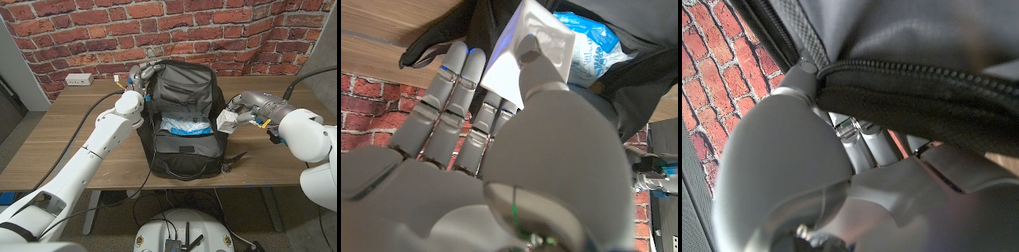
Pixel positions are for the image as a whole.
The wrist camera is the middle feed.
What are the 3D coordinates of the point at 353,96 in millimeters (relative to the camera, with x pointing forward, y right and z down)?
(597, -597, -105)

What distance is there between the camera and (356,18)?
1.168 feet

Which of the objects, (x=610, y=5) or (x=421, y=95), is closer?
(x=610, y=5)

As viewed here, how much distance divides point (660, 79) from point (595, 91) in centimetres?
11.4

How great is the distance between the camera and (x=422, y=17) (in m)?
0.361

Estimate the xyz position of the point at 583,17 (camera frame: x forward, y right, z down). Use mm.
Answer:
(284, 106, -148)

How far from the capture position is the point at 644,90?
1.161 ft

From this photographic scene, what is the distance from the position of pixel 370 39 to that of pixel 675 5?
59.4 centimetres

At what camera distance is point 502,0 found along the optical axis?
0.693 feet

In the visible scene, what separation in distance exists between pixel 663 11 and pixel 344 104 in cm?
87.8

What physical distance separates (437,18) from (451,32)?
0.036 meters

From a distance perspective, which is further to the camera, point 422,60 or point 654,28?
point 422,60

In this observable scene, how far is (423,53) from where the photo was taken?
16.40 inches

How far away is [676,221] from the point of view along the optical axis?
1.711 m

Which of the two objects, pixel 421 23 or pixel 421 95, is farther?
pixel 421 95

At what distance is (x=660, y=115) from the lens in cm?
80.5

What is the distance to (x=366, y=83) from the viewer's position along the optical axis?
2.040 ft
